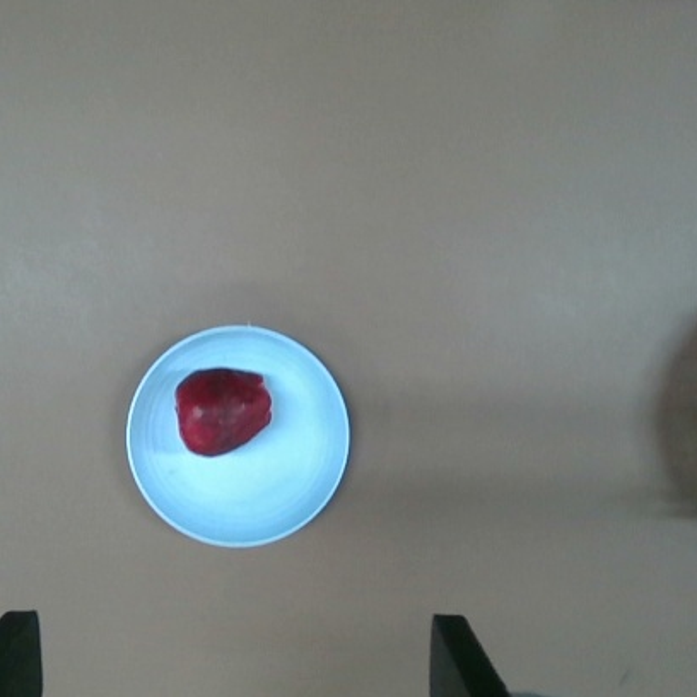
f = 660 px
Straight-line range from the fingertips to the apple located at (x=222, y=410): 38.1 cm.
